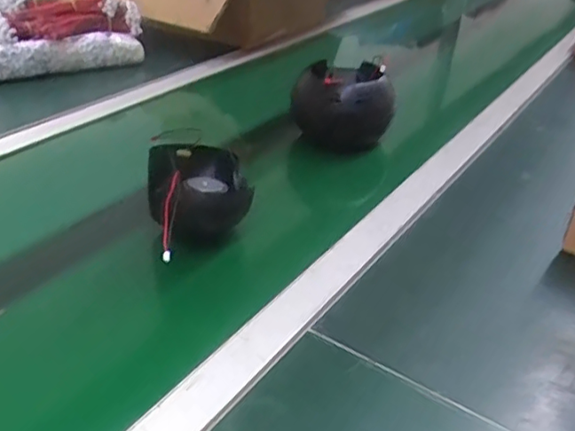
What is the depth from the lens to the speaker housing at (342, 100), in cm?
80.5
